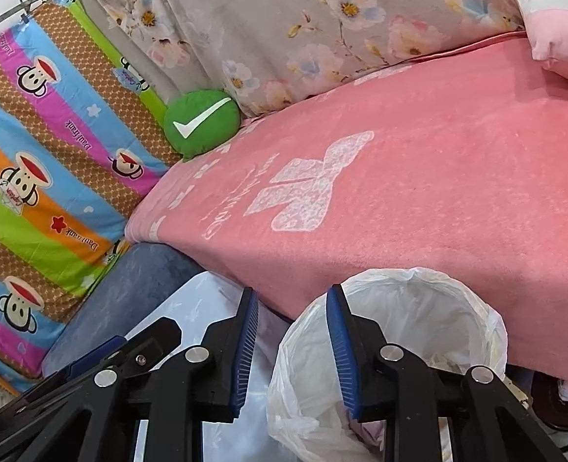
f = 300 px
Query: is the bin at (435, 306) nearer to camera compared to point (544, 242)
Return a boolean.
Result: False
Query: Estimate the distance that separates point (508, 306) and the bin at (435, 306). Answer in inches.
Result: ~3.8 inches.
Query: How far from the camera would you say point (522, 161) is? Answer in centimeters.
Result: ~29.5 centimeters.
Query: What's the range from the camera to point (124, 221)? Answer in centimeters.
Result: ~115.6 centimeters.
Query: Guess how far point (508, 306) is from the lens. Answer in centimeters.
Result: ~25.3 centimeters.
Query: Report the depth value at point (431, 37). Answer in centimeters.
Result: ~63.2 centimeters.
